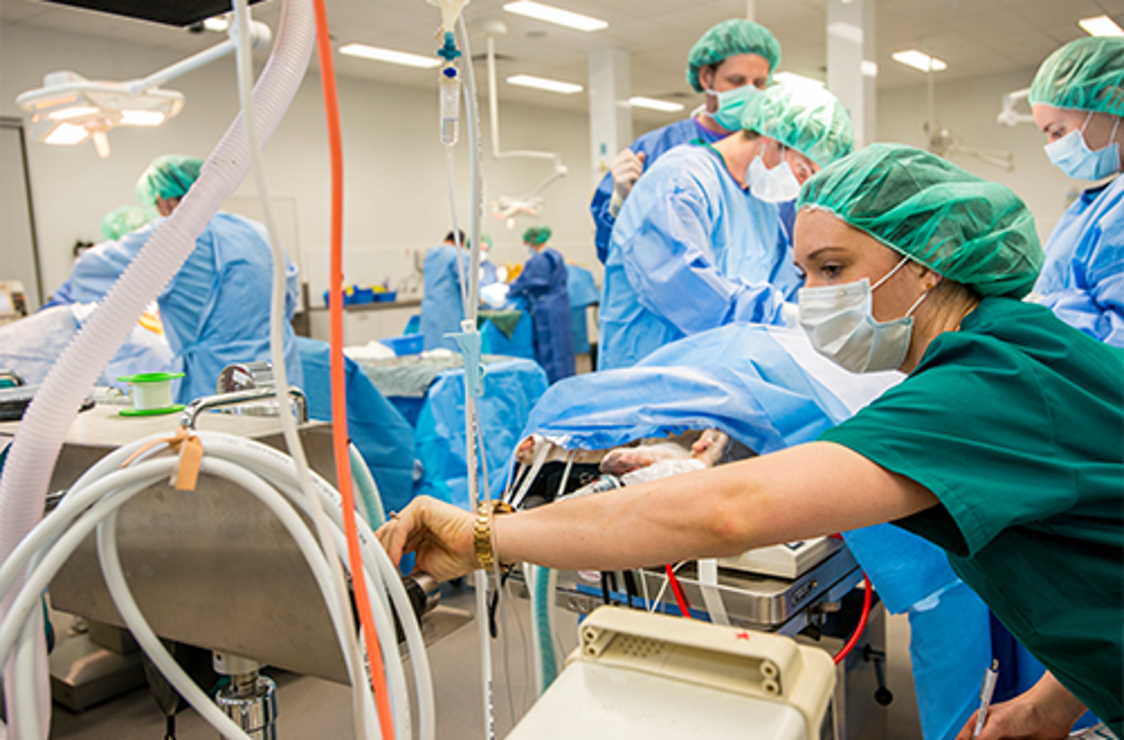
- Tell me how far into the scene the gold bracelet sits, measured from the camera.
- 1.040 m
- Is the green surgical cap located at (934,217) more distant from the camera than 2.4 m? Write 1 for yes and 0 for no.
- 0
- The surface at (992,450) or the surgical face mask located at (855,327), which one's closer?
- The surface at (992,450)
